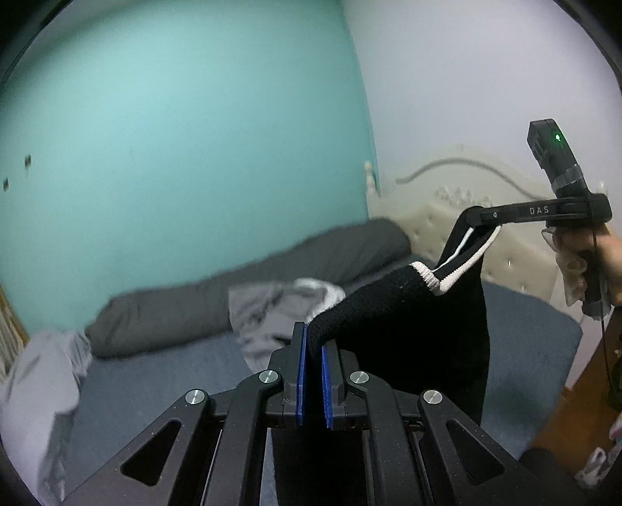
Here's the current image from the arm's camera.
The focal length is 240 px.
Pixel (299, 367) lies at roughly 9 centimetres from the camera.
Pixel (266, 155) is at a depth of 120 centimetres.
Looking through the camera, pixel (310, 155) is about 130 centimetres away.
